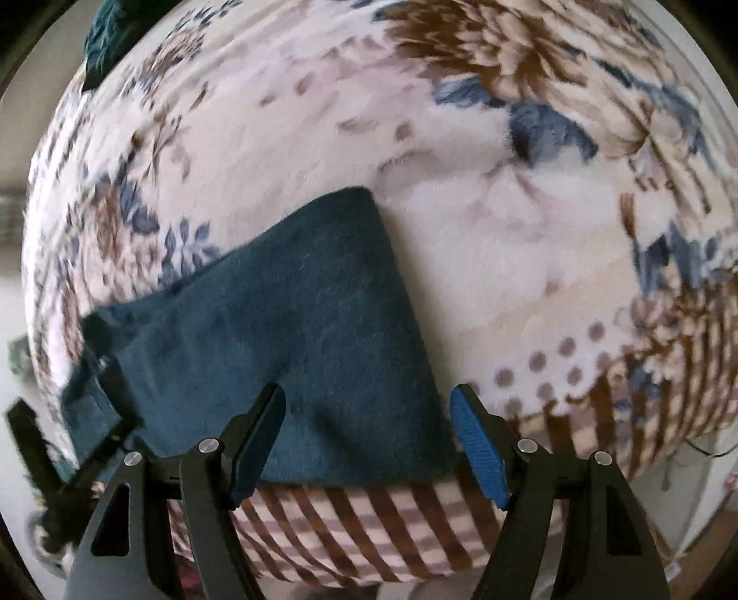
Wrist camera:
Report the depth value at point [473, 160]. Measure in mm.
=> From the viewpoint of this photo, point [473, 160] is 110 mm away.
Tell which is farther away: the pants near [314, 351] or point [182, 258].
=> When the pants near [314, 351] and point [182, 258] are compared by camera distance, the farther is point [182, 258].
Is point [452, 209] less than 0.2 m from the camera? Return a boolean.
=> true
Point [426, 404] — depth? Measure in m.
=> Point [426, 404] is at a depth of 0.117 m.
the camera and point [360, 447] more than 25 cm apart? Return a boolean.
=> false
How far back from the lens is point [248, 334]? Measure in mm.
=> The distance from the camera to point [248, 334] is 134 mm.
